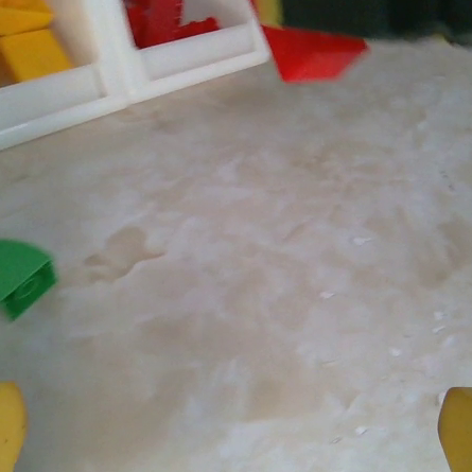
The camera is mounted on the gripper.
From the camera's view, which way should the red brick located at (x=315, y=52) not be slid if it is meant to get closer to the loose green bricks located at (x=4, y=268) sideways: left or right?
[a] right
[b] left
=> [a]
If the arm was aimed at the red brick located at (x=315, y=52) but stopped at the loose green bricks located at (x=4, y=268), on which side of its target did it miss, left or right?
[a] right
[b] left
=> [b]
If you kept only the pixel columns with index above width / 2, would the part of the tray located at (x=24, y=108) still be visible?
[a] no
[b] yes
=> [a]
